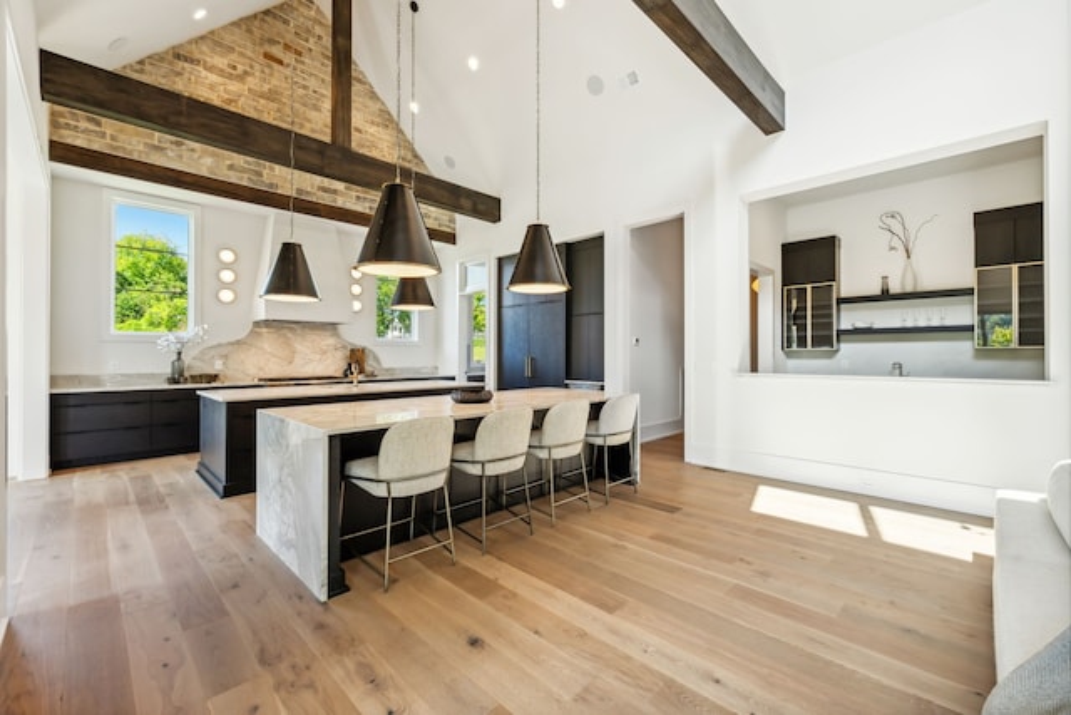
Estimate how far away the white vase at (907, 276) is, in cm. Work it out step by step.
Edge pixels: (909, 256), (909, 292)
Actual span ≈ 40.7 cm
Span in pixels = 292 − 256 = 36 px
Focal length ≈ 470 px
Distance from the camera = focal length × actual span / span in pixels = 470 × 40.7 / 36 = 531.4 cm
